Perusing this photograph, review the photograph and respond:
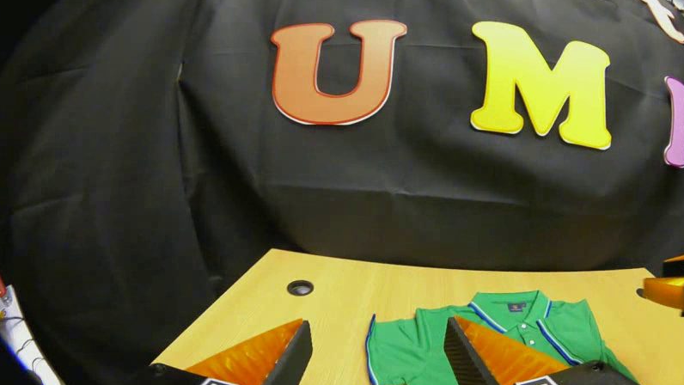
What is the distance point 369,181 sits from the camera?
56.7 centimetres

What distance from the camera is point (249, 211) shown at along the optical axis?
2.132ft

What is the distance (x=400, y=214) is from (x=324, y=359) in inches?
14.32

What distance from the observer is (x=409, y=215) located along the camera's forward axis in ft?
1.845

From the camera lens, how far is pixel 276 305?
0.441m

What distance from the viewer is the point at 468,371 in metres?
0.086

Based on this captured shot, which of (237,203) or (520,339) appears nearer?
(520,339)

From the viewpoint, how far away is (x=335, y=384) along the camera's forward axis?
258 mm

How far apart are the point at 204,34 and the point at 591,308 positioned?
3.640 feet

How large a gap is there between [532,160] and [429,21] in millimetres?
406

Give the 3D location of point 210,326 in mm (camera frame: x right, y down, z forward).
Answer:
(-229, 242, 371)

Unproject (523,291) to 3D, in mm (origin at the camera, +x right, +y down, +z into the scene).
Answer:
(367, 228, 437)

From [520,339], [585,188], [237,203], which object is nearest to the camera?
[520,339]

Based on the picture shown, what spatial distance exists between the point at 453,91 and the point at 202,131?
0.561m

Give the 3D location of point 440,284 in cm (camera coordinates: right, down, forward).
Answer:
(19.5, 21.1, 49.8)

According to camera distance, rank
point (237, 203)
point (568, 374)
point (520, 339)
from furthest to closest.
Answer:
point (237, 203) > point (520, 339) > point (568, 374)

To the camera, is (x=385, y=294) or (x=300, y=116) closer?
(x=385, y=294)

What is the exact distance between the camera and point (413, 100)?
51.1cm

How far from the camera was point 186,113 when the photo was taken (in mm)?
565

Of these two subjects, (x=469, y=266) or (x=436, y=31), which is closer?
(x=436, y=31)

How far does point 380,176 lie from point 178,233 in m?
0.508

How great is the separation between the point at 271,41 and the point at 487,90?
50.4 centimetres

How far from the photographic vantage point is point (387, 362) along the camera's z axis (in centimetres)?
30.4
